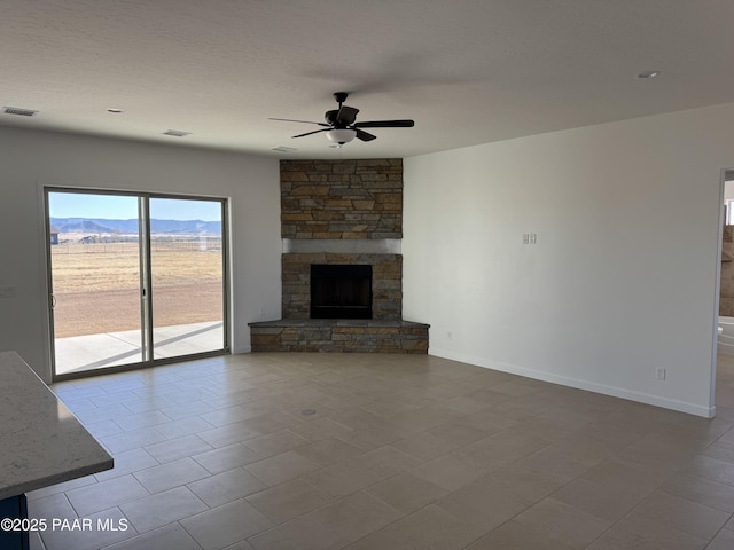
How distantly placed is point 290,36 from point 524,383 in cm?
426

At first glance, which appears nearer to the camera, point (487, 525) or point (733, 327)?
point (487, 525)

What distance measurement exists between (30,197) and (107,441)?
2.95m

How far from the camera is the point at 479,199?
20.0ft

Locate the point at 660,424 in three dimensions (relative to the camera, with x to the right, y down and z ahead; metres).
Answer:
(2.51, 1.28, 4.16)

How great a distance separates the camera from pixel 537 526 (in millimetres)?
2656

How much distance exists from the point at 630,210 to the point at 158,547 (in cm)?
473

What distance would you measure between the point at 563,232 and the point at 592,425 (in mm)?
2108

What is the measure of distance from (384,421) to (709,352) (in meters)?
2.95

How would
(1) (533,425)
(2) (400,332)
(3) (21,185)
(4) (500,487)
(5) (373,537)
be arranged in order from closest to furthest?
(5) (373,537) → (4) (500,487) → (1) (533,425) → (3) (21,185) → (2) (400,332)

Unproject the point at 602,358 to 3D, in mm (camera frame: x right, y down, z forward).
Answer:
(2425, 856, 5012)

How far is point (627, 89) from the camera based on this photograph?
378 centimetres

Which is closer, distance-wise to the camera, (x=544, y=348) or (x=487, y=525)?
(x=487, y=525)

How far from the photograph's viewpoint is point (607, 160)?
4895 mm

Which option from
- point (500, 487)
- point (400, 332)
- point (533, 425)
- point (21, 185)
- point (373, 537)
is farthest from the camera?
point (400, 332)

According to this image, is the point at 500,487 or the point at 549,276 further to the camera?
the point at 549,276

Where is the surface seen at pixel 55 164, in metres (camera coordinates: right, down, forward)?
(-3.37, -1.20, 5.28)

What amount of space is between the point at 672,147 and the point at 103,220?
6.09 metres

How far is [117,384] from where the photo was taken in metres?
5.34

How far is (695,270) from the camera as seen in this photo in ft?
14.4

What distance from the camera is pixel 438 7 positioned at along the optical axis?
8.04 feet

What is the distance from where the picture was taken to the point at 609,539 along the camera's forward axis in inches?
100

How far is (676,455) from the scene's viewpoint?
11.6 ft
